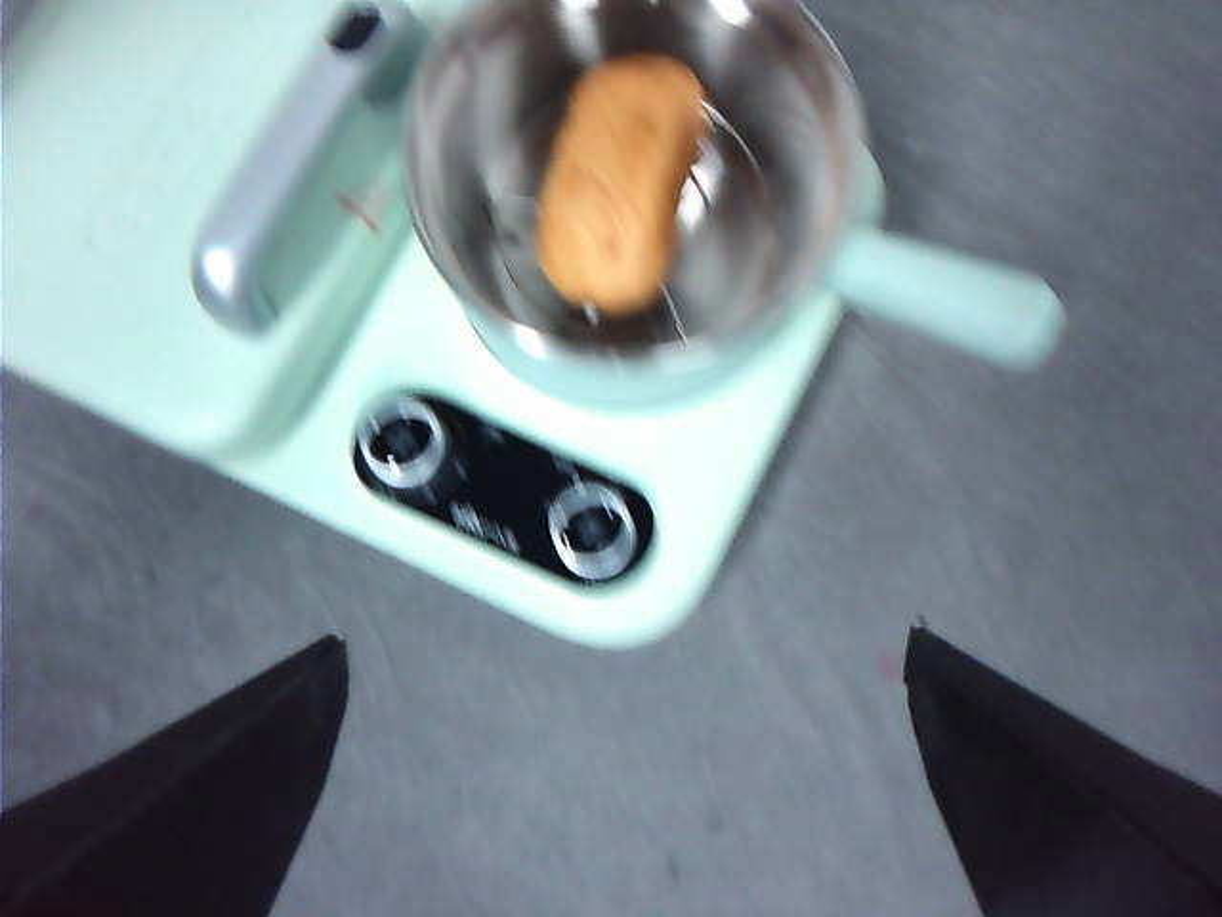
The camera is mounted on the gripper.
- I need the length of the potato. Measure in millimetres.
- 90 mm, roughly.
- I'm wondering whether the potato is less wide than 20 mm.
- no
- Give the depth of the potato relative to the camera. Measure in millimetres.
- Looks like 287 mm.
